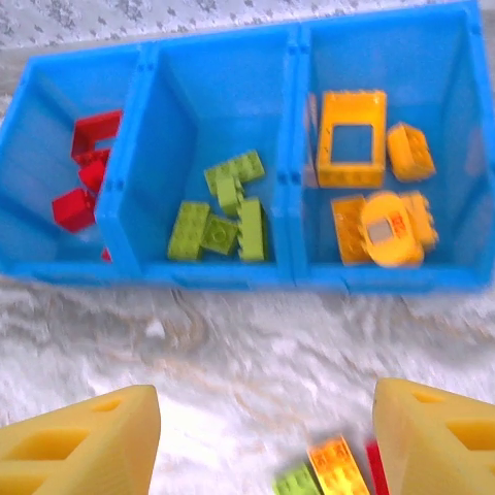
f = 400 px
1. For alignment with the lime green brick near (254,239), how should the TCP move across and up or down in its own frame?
7 mm left / 84 mm down
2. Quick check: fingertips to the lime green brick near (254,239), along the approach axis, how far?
Approx. 280 mm
